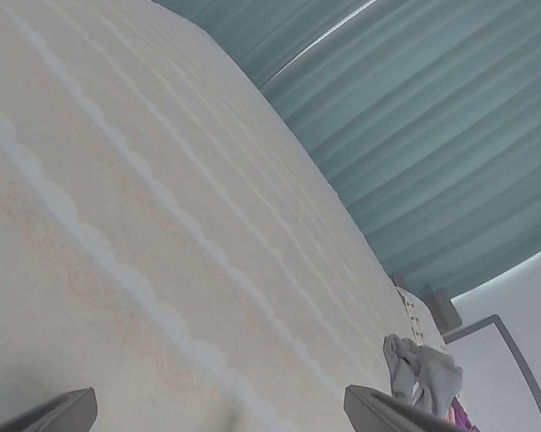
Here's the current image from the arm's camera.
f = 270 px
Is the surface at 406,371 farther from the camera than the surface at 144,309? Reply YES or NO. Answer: YES
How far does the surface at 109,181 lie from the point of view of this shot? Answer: 14.6 cm
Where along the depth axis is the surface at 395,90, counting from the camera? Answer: 129.3 cm
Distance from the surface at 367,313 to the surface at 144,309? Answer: 47.9 cm
